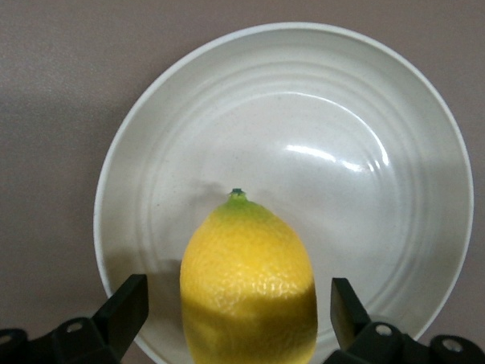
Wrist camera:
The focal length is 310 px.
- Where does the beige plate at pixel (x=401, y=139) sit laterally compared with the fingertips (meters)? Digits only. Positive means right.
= +0.090
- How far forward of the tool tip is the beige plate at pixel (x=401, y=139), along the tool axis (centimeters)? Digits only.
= 1.7
